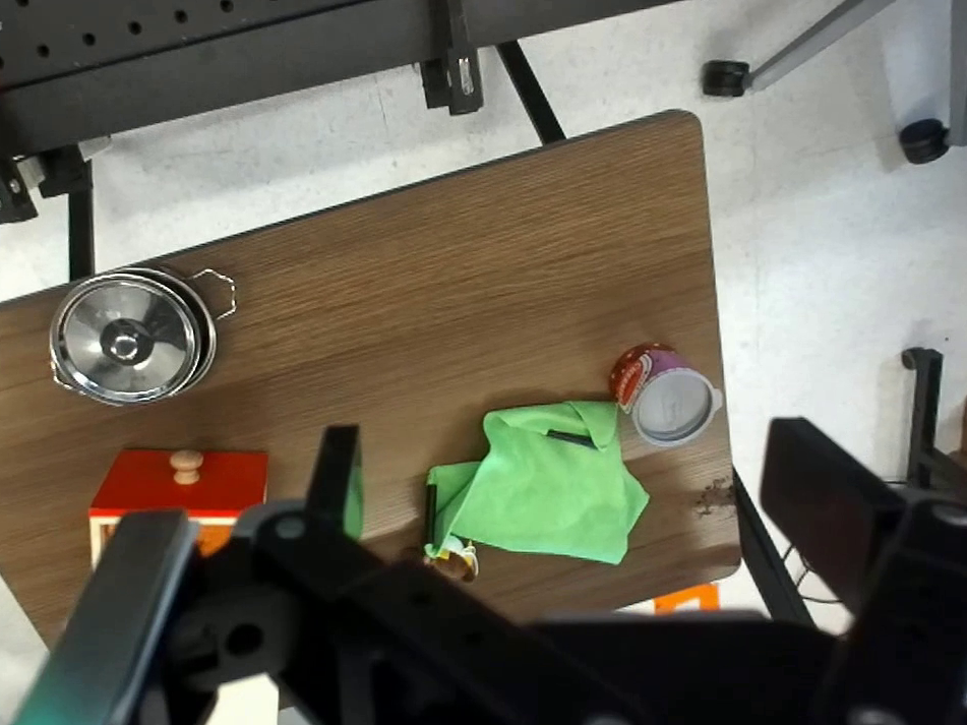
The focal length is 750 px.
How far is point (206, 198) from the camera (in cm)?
115.6
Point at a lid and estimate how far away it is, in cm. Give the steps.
Pixel: (126, 328)
Opposite edges: (52, 338), (200, 338)
Apparent size = 200 - 52 = 148 px
True size ≈ 9.5 cm
Distance from the camera = focal length × true size / apparent size = 750 × 9.5 / 148 = 48.1 cm
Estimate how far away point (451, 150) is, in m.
1.17
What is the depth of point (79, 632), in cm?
9.0
